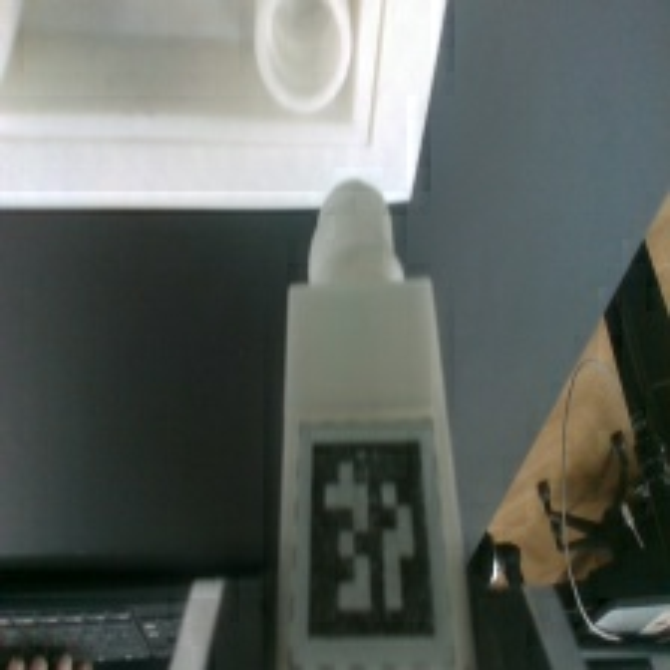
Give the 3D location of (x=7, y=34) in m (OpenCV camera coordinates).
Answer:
(-0.110, -0.055, 0.155)

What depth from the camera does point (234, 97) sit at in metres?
0.169

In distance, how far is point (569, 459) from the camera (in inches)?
68.54

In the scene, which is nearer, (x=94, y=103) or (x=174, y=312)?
(x=94, y=103)

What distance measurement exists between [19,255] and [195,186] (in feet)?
0.355

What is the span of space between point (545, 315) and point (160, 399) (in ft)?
0.762

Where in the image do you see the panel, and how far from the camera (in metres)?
[180, 136], 0.172 metres

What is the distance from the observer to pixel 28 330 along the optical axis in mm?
246

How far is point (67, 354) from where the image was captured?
0.849 ft

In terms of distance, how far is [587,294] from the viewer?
0.273 metres

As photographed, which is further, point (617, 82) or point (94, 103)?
point (617, 82)

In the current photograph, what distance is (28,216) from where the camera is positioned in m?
0.209

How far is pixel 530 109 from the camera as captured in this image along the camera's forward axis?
0.206 m

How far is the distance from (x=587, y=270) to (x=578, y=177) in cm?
4.7

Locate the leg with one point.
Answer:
(363, 450)

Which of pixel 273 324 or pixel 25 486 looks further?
pixel 25 486

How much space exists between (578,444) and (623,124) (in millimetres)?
1677

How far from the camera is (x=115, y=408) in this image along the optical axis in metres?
0.287

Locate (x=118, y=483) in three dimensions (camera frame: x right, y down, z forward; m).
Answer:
(-0.154, 0.060, 0.330)
